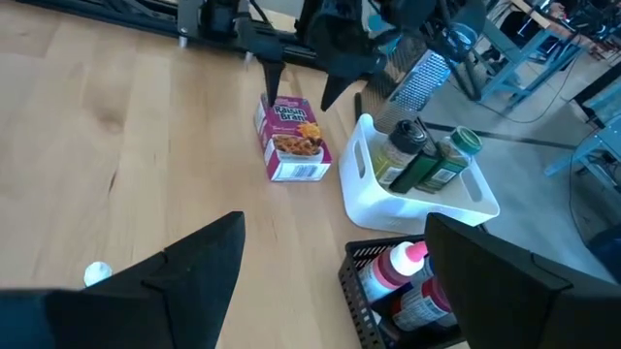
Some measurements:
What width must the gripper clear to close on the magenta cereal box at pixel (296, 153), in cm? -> My estimate is 8 cm.
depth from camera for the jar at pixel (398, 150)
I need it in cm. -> Around 39 cm.
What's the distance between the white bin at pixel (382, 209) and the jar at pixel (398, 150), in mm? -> My estimate is 78 mm.
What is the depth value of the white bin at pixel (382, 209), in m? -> Its depth is about 0.37 m.
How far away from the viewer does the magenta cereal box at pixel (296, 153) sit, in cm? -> Somewhere near 39 cm.
